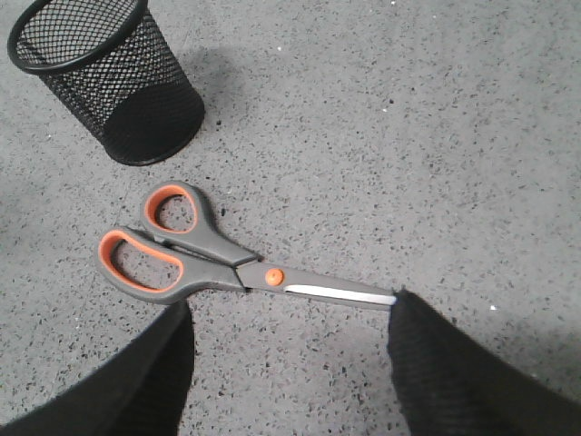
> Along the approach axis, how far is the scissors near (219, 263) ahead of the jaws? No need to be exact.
I'd say 5 inches.
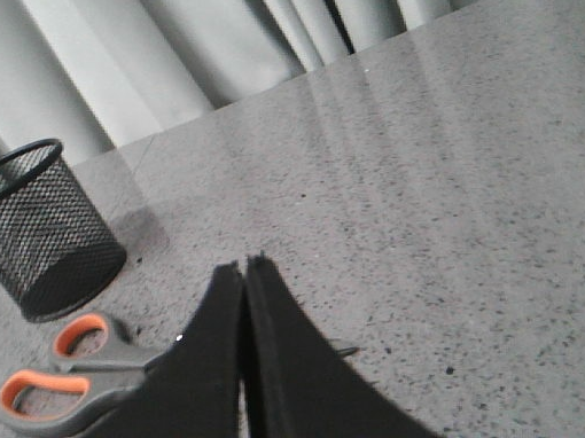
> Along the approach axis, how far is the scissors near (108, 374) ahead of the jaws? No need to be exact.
I'd say 5 inches.
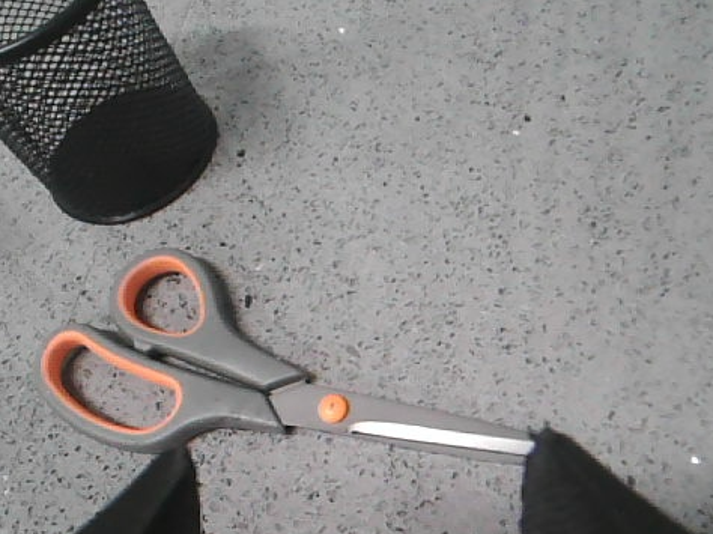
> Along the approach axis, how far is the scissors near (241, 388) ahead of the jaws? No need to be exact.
I'd say 5 inches.
